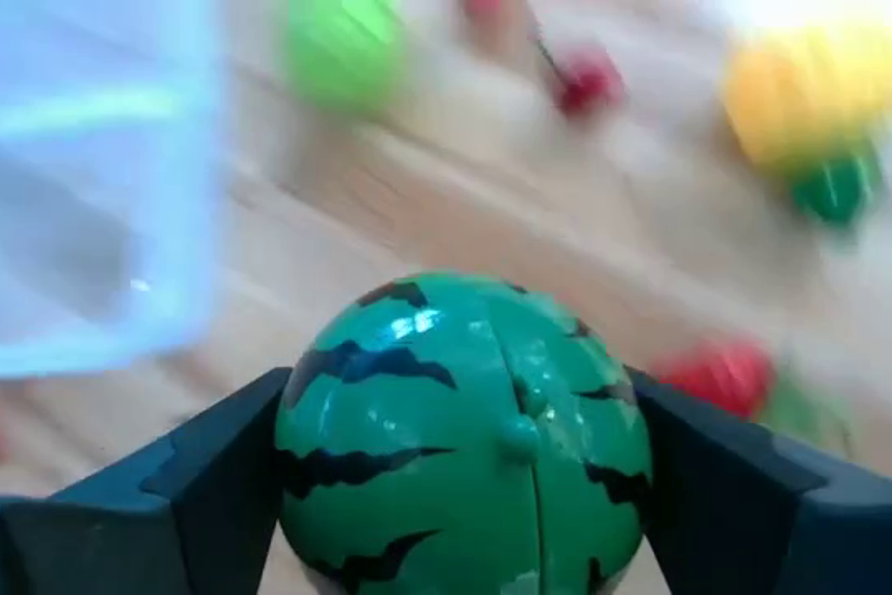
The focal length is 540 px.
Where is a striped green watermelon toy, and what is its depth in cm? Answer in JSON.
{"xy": [466, 455], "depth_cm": 6.7}
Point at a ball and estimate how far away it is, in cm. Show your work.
Pixel: (346, 35)
Edges: (286, 56), (403, 56)
Apparent size = 403 - 286 = 117 px
Actual size ≈ 4.6 cm
Distance = focal length · actual size / apparent size = 540 · 4.6 / 117 = 21.2 cm
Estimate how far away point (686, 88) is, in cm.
21.3
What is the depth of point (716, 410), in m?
0.084
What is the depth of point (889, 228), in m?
0.188
